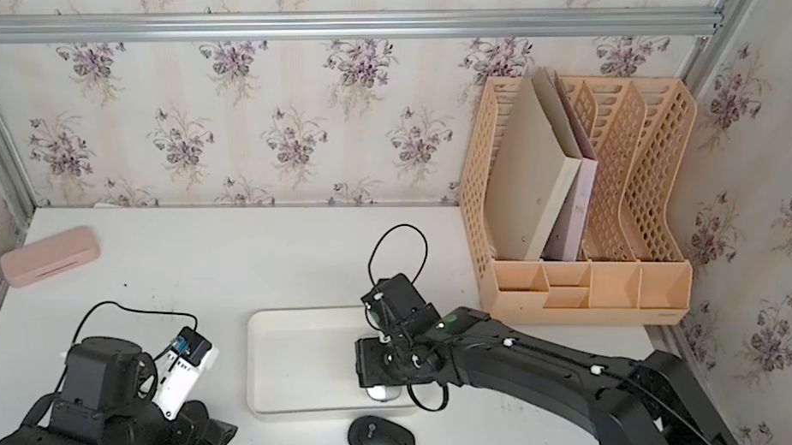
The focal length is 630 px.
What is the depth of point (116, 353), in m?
0.579
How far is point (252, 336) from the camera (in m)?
1.019
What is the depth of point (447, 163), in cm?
120.1
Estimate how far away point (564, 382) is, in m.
0.543
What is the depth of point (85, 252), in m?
1.125
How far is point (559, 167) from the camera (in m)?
0.878
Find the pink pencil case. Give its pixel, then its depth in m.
(36, 259), 1.115 m
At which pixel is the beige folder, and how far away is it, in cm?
(533, 157), 100.3 cm
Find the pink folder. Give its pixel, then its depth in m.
(567, 242), 1.003 m
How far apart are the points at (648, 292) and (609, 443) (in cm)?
67.2
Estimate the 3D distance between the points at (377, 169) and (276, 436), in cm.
55.8
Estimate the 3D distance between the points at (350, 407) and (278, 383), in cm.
12.1
